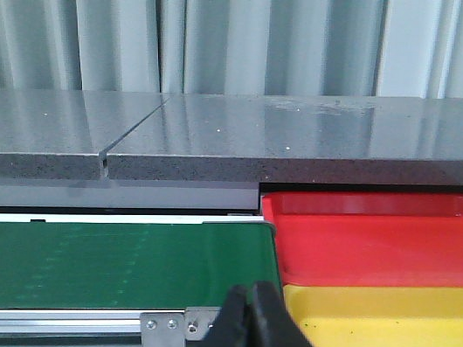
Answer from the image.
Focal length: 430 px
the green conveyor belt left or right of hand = left
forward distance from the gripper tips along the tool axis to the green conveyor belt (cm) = 23.5
